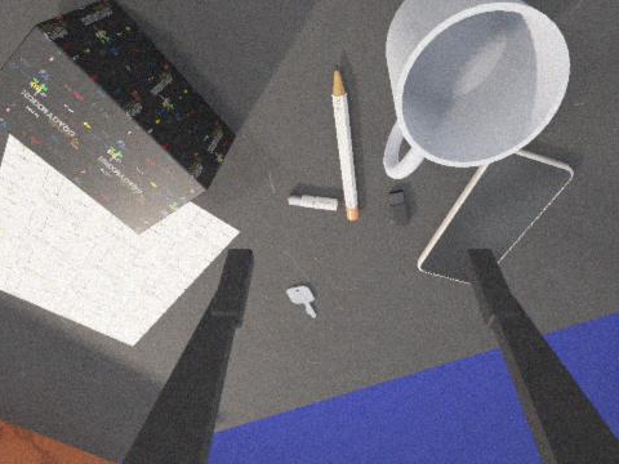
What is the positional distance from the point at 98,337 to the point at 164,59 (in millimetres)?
431

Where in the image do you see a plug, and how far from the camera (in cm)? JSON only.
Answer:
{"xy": [399, 208], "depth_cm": 34.0}

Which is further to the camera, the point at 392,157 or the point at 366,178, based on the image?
the point at 366,178

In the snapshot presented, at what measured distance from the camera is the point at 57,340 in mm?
567

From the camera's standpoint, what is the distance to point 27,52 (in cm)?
20.9

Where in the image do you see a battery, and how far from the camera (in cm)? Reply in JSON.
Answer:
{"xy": [312, 201], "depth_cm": 34.4}

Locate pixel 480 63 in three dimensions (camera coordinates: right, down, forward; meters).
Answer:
(0.118, -0.116, 0.259)

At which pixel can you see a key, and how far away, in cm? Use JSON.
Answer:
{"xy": [302, 297], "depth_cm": 44.2}

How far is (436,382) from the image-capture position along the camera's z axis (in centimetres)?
226.5

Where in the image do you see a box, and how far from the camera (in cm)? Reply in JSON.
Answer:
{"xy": [108, 114], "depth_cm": 22.8}

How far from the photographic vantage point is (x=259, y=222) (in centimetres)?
37.9

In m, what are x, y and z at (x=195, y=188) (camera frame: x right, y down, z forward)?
(-0.076, -0.029, 0.258)

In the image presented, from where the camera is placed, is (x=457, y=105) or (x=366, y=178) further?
(x=366, y=178)

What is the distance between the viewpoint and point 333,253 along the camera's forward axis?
39.7cm

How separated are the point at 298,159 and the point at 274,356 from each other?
32.2 centimetres

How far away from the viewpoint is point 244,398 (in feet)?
2.083

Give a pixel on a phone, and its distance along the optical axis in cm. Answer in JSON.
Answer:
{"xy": [494, 210], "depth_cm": 33.2}

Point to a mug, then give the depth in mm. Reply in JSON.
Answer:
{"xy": [471, 80], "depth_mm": 267}

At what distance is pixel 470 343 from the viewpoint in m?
0.476

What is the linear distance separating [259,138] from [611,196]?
0.305 metres

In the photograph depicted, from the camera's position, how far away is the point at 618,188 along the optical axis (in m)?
0.314

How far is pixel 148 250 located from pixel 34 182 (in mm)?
122
